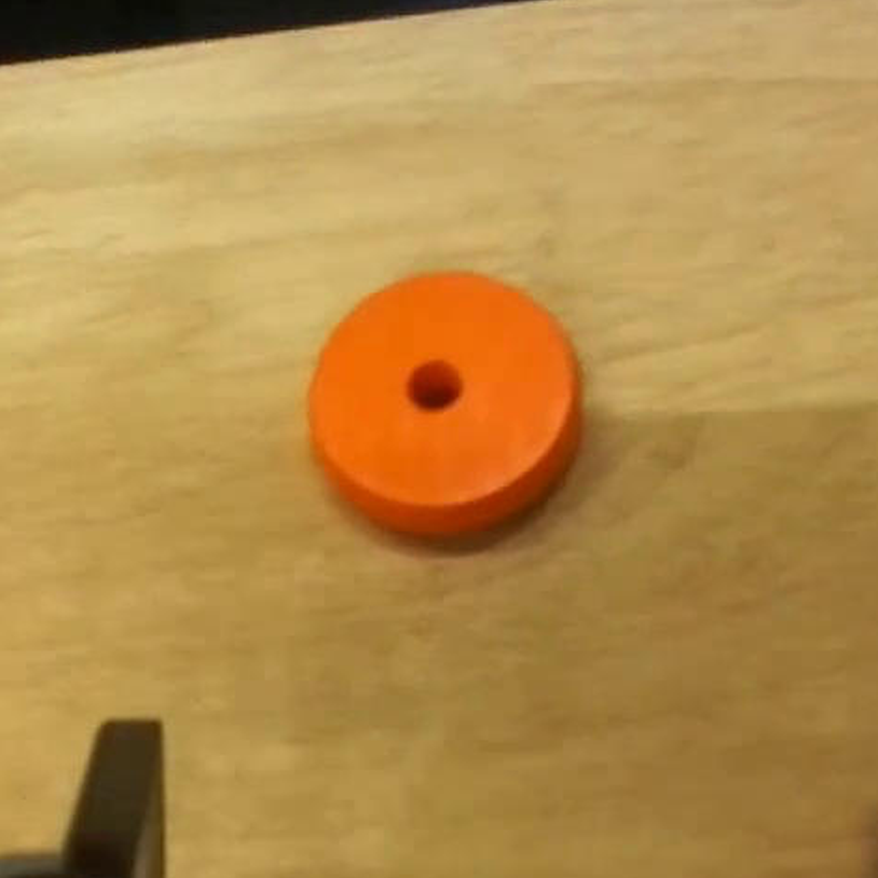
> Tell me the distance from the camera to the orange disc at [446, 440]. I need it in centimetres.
It's about 18.3cm away.
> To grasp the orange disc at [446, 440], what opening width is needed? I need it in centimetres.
Looks like 3.7cm.
